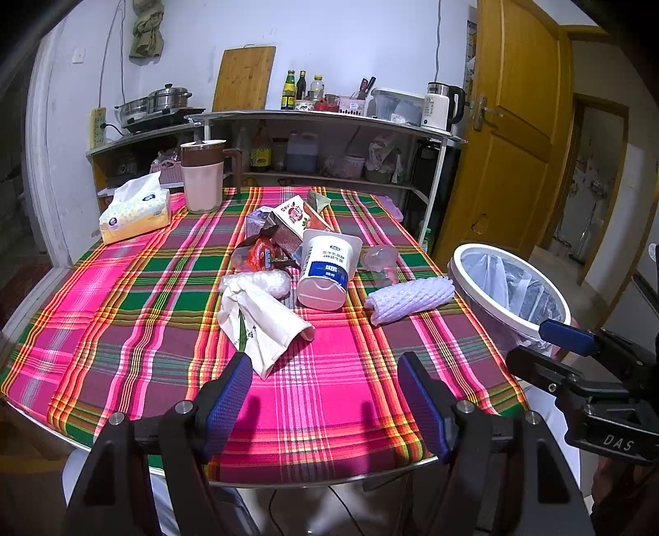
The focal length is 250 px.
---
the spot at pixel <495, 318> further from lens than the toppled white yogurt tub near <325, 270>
yes
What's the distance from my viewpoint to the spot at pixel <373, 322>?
23 centimeters
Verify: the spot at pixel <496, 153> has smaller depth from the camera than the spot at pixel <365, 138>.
yes
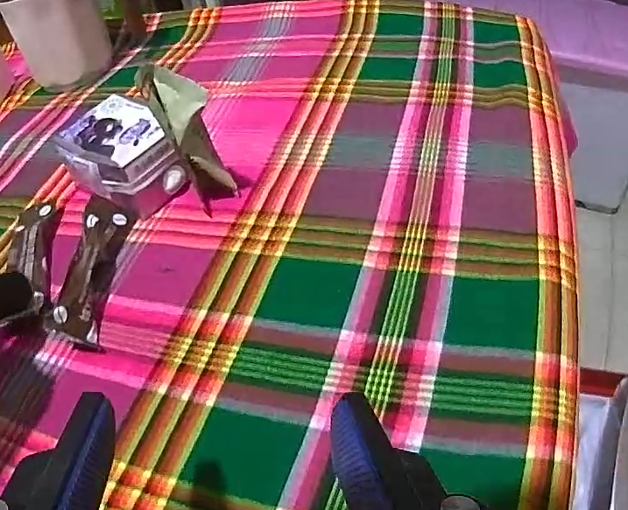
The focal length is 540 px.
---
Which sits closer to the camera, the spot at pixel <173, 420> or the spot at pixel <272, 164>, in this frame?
the spot at pixel <173, 420>
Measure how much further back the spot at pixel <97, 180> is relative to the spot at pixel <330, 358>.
6 centimeters
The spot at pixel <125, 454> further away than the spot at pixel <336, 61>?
no
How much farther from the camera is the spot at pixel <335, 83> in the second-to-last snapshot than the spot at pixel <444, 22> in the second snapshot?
65 centimeters
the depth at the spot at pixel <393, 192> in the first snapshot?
136 centimeters
